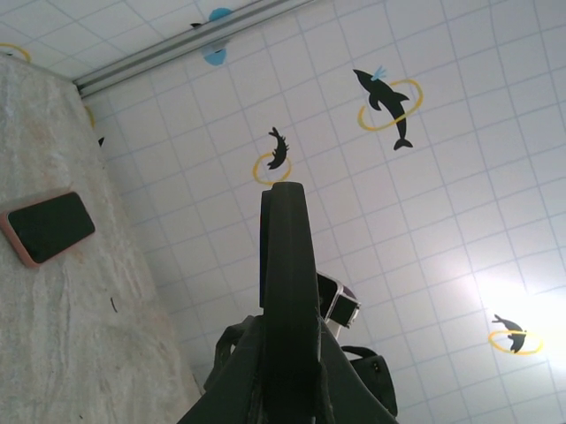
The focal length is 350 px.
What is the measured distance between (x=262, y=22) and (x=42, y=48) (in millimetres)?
385

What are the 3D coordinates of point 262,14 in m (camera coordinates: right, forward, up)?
(-0.038, 0.656, 0.380)

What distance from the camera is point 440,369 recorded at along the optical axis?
76.1 centimetres

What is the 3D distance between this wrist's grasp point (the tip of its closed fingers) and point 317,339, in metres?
0.025

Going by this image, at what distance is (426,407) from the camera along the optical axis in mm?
774

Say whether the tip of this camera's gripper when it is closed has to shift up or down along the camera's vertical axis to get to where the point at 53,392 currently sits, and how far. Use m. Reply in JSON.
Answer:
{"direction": "down", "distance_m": 0.170}

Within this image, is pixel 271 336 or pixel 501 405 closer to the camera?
pixel 271 336

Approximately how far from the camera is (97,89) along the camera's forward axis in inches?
27.47

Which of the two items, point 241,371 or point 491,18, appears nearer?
point 241,371

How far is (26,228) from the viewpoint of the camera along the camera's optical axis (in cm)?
41.6

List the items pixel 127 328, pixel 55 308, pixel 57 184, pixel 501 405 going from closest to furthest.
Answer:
pixel 55 308 < pixel 57 184 < pixel 127 328 < pixel 501 405

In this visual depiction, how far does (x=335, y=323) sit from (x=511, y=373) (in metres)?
0.706

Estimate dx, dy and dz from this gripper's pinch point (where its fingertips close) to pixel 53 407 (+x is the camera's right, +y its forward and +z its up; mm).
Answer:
(-256, 287, -184)

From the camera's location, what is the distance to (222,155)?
0.723m

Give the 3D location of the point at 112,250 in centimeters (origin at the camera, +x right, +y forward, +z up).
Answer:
(-29.0, 59.0, -6.3)

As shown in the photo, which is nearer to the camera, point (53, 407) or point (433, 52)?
point (53, 407)

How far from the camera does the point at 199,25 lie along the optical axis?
0.661 m

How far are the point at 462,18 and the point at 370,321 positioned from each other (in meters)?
0.638

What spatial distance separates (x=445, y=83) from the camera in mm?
680

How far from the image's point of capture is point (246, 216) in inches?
28.98

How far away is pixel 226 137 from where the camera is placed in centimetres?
71.7

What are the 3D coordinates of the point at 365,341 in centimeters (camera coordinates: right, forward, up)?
(18.4, 75.9, -28.1)

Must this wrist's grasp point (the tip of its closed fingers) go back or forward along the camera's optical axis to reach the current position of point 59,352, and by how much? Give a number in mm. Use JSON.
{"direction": "forward", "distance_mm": 319}

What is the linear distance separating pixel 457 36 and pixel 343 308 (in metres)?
0.637

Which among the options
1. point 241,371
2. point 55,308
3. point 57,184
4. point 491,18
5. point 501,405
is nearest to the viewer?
point 241,371

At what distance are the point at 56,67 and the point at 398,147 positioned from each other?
2.176ft

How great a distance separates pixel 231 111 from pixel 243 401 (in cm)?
70.3
